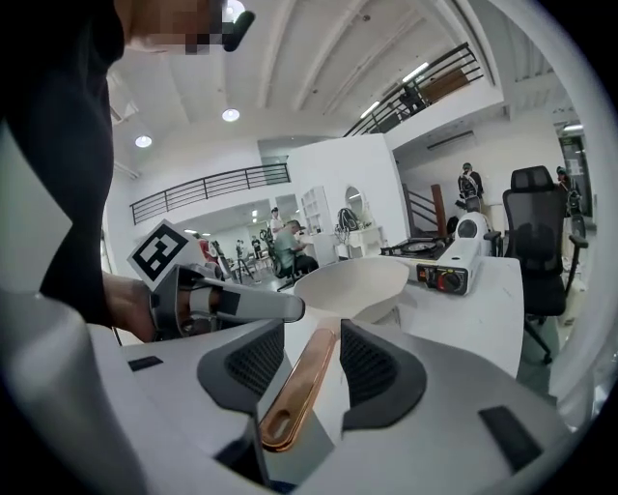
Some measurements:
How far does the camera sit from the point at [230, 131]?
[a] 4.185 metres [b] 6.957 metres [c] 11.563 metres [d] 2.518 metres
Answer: [a]
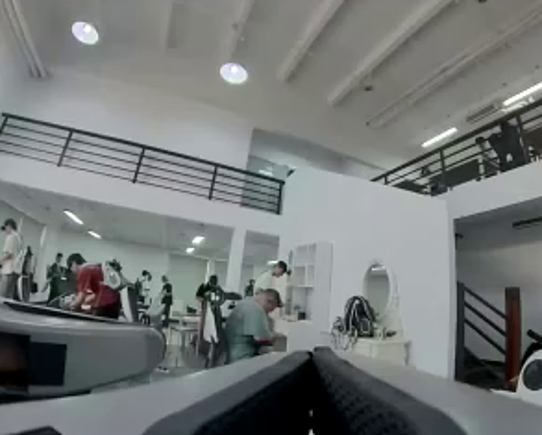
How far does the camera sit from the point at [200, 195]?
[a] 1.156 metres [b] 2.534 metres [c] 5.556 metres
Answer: [c]
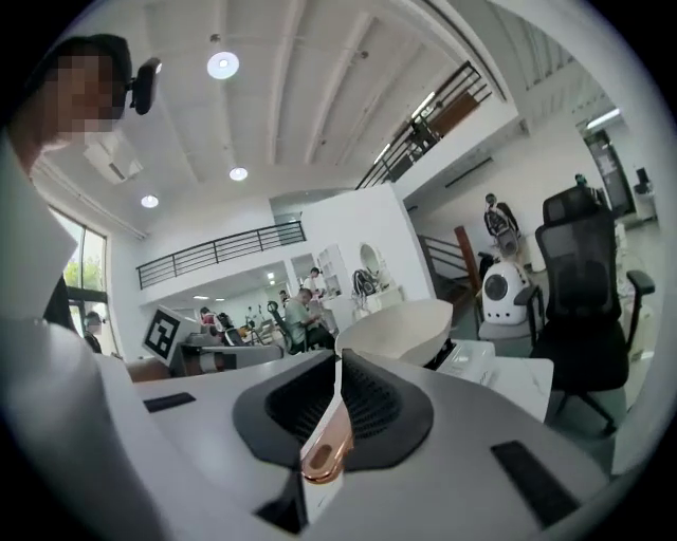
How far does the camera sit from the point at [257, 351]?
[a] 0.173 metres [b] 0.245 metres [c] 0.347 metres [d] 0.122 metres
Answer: [a]
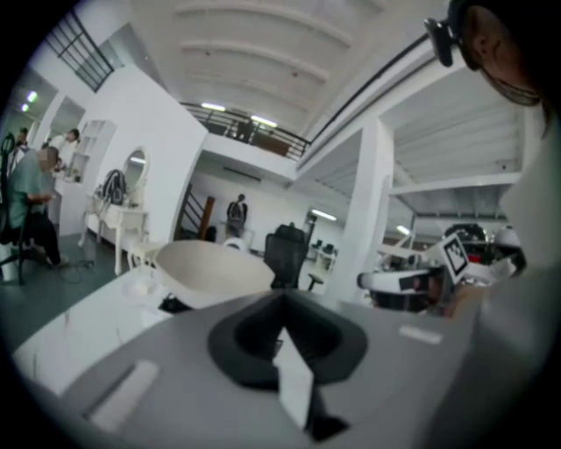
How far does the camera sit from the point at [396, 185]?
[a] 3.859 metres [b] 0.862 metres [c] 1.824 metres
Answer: [c]
